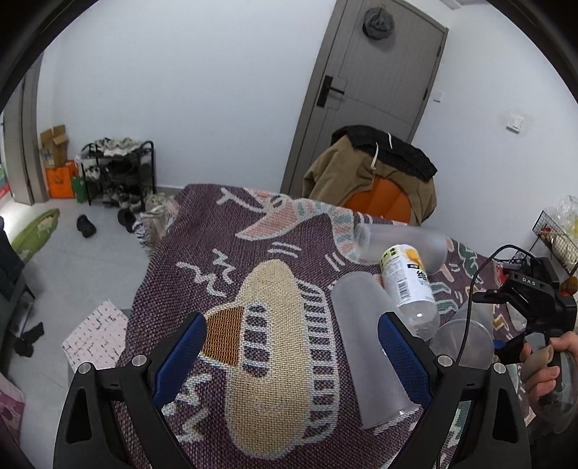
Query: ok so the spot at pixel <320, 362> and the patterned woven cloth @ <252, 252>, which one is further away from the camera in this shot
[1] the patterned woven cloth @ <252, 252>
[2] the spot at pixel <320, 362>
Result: 1
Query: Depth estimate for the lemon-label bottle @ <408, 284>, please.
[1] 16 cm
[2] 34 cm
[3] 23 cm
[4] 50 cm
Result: 3
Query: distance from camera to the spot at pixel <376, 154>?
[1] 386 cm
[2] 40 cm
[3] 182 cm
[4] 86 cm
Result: 4
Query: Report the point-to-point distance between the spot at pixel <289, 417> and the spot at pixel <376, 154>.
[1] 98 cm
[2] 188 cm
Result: 1
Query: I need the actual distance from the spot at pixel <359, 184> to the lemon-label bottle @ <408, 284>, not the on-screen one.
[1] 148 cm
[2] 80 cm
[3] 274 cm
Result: 2
